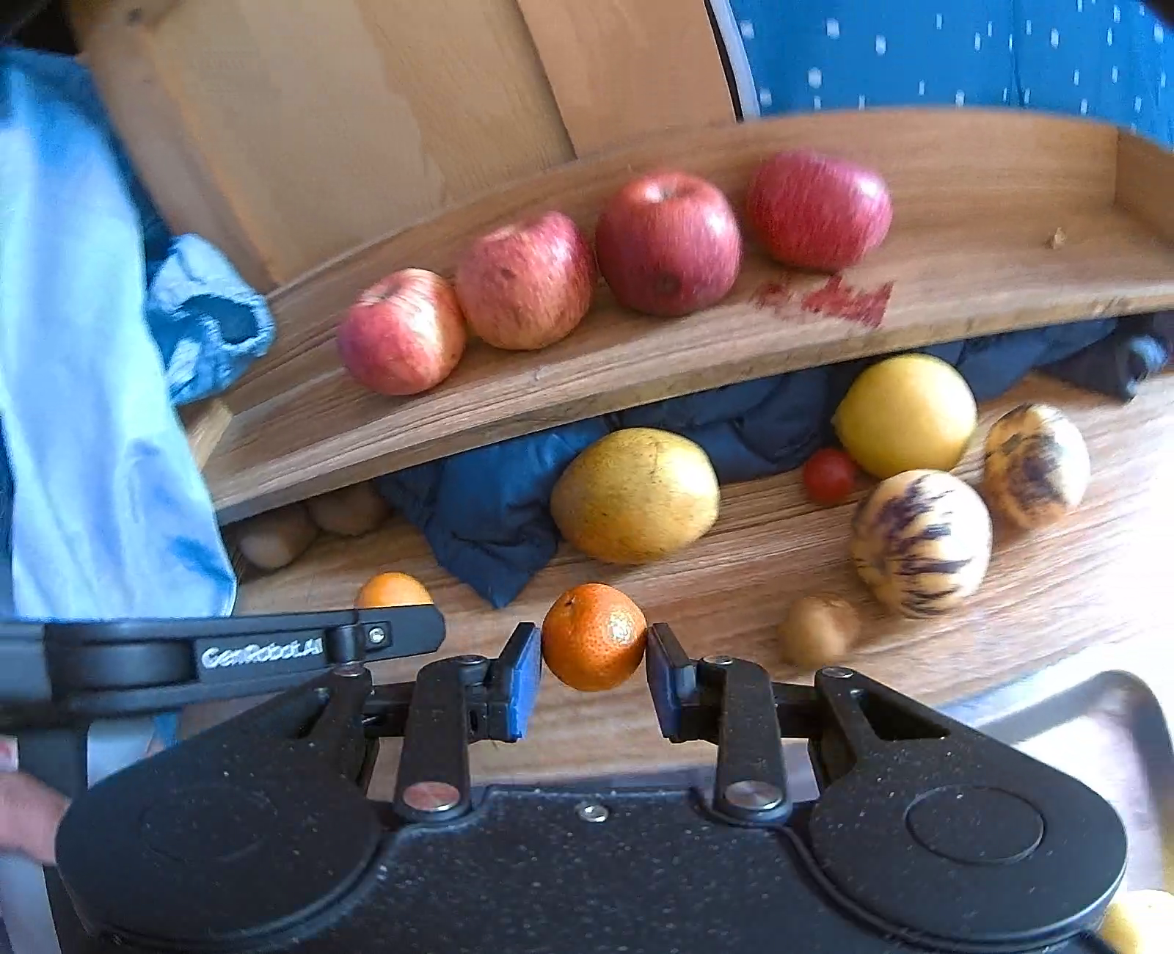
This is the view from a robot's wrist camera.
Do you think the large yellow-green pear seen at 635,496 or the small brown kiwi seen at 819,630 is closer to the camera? The small brown kiwi is nearer the lens.
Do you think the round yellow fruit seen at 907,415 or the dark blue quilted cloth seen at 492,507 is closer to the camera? The round yellow fruit is nearer the lens.
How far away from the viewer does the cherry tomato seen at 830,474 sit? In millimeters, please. That's 218 mm.
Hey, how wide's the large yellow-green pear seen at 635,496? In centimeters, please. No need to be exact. Something like 7 cm.
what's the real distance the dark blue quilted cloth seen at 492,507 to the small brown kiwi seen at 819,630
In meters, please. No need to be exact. approx 0.15 m
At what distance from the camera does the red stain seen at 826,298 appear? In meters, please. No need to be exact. About 0.22 m.
